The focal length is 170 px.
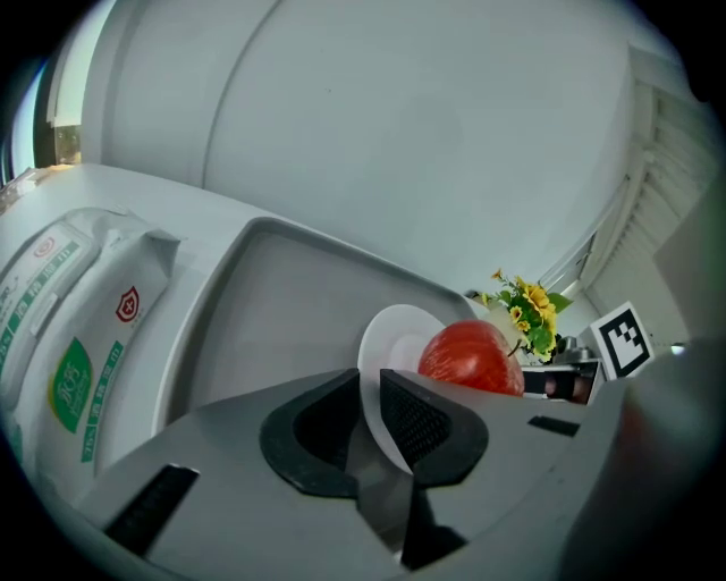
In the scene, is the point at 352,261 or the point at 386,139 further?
the point at 386,139

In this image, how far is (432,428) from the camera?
0.054m

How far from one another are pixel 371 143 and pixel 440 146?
0.155 m

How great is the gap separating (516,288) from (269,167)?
1.866 feet

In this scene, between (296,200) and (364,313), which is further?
(296,200)

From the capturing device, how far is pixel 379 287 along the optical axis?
0.210 meters

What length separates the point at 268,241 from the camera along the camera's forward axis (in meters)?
0.152

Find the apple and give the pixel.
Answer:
(472, 354)

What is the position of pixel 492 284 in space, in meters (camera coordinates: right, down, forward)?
(0.702, -0.032, 0.830)

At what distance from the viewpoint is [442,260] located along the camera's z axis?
1.889ft

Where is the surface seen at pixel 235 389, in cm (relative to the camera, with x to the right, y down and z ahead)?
(-7.2, 5.5, 7.3)

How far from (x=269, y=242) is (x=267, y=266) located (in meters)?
0.032

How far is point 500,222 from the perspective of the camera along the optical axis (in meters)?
0.497

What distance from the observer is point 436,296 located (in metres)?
0.290

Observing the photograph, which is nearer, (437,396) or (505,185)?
(437,396)

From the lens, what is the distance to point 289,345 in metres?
0.108

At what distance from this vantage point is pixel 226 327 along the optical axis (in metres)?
0.089

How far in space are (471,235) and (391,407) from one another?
0.598 m
